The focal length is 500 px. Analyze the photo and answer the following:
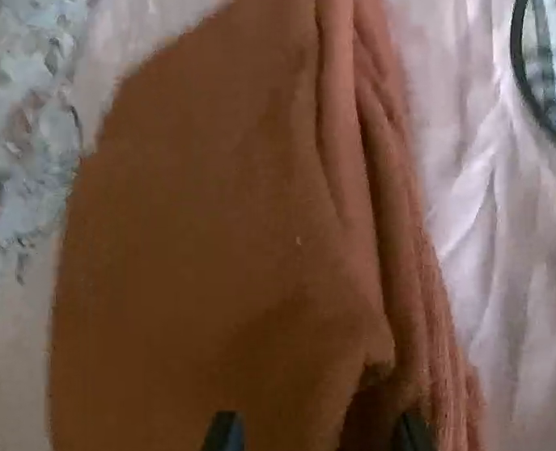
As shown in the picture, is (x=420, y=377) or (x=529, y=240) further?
(x=529, y=240)

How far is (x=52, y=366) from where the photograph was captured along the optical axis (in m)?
0.257

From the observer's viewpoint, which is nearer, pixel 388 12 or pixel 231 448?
pixel 231 448

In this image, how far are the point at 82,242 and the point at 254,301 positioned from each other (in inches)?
6.33

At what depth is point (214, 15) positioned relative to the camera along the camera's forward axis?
27.4cm

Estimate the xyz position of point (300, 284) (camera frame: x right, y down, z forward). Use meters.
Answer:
(0.006, 0.017, 0.141)

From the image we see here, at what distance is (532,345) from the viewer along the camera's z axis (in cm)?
14.3

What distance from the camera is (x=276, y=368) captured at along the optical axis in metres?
0.133

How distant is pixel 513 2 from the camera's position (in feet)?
0.621

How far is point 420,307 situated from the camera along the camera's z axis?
13.2 centimetres

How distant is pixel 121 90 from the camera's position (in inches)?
13.02

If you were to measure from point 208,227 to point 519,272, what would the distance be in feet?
0.377

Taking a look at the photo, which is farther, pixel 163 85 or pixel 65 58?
pixel 65 58

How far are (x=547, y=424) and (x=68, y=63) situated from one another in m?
0.582

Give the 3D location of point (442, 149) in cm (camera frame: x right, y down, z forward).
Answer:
(6.7, -3.3, 19.6)

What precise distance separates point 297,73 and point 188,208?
7.0cm

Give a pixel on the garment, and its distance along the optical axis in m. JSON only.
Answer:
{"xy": [206, 249], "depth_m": 0.183}

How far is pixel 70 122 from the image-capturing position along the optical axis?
491 mm
